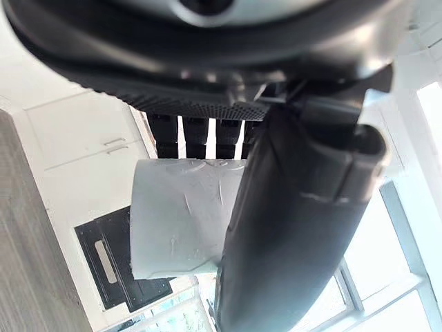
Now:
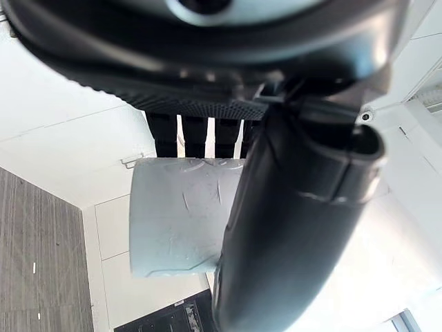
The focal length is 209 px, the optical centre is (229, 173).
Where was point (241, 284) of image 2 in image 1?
on the gripper
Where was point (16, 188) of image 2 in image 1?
out of view
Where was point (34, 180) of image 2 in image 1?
out of view
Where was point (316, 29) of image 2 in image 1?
on the gripper
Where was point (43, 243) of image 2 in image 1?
out of view
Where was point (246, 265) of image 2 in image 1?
on the gripper
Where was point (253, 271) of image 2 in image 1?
on the gripper
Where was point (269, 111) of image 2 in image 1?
on the gripper
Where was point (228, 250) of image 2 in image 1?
on the gripper
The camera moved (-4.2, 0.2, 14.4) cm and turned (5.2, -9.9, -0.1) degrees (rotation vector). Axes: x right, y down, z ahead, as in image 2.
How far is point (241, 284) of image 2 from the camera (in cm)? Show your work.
In image 1: it moves with the camera, so can't triangulate
Estimated depth ≈ 6.7 cm
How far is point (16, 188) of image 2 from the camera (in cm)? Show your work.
In image 1: out of view, so can't triangulate
Estimated depth ≈ 104.3 cm
